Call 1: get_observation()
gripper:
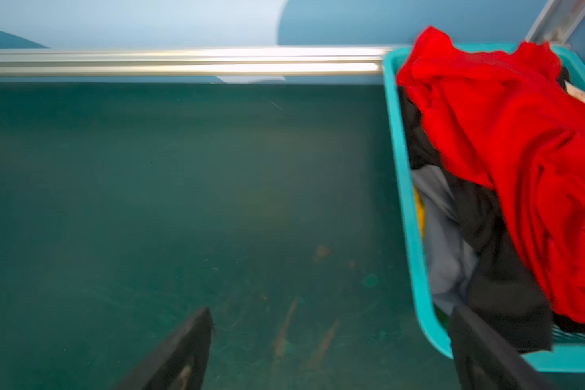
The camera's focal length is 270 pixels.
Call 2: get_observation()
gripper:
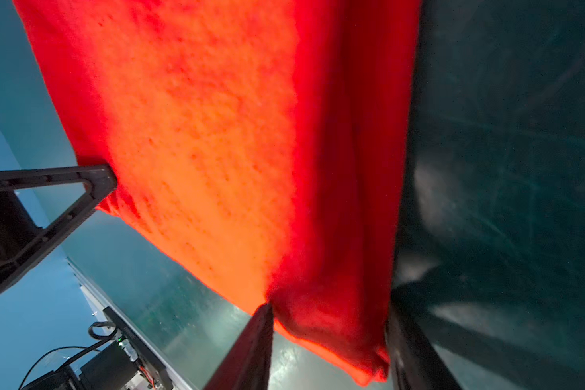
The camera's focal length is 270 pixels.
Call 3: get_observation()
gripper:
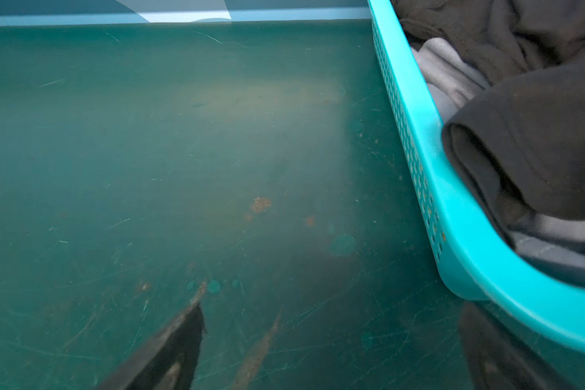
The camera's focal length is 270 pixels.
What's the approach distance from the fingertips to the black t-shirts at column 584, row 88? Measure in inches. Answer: 1.8
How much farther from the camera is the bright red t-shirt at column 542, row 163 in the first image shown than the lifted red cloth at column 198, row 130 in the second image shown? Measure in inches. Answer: 6.1
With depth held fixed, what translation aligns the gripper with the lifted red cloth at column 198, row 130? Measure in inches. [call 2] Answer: left: 1.5, up: 2.4
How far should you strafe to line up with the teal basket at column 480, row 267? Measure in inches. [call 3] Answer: right: 1.9
